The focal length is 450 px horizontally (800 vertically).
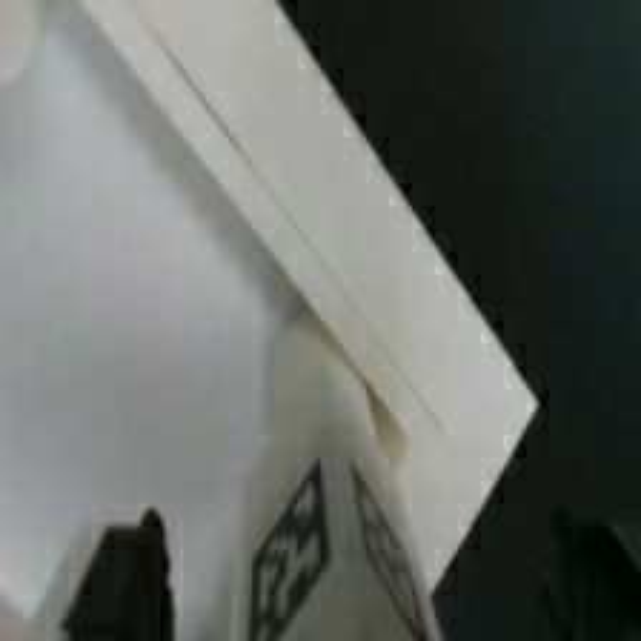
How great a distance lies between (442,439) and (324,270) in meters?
0.046

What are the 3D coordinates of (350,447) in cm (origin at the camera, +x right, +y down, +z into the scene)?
(0.6, 1.7, 10.1)

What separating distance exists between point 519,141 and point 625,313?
2.22 inches

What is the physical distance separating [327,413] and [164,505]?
0.270ft

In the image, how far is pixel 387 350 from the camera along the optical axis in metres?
0.125

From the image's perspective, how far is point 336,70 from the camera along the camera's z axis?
13.6 centimetres

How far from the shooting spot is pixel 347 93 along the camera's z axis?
0.452ft

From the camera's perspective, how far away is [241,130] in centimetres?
11.0

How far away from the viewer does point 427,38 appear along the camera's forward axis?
136 millimetres

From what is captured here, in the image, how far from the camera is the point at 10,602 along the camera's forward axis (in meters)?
0.164

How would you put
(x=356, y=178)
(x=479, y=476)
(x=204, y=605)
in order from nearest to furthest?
(x=356, y=178) < (x=479, y=476) < (x=204, y=605)

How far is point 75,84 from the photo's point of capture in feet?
0.425

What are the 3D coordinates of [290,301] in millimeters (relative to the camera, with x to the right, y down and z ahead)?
(-11, -3, 148)

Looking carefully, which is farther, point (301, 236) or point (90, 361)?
point (90, 361)

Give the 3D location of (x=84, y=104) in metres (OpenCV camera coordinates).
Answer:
(-0.069, -0.034, 0.131)

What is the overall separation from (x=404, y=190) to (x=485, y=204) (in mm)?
27

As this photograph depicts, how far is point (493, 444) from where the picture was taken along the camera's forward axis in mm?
135

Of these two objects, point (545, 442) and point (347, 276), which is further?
point (545, 442)

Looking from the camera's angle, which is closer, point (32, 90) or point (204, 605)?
point (32, 90)

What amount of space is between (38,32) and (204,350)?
0.226 ft

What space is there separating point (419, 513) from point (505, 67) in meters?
0.082

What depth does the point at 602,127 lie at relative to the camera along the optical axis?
0.481 ft

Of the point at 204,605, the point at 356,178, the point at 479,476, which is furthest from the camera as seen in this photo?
the point at 204,605
